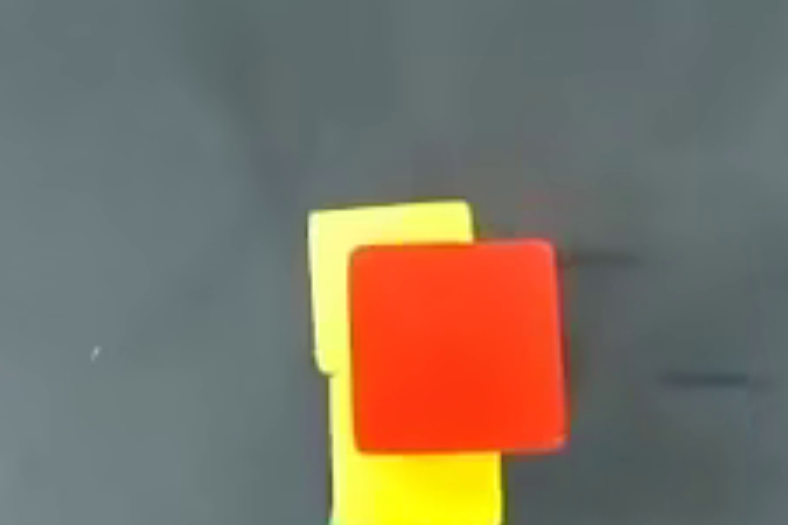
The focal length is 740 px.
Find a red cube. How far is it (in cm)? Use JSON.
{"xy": [457, 323], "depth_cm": 10.5}
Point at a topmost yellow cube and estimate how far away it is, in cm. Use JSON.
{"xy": [394, 222], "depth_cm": 13.6}
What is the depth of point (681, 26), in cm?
23.3
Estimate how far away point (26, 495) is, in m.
0.213
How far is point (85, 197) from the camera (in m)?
0.222
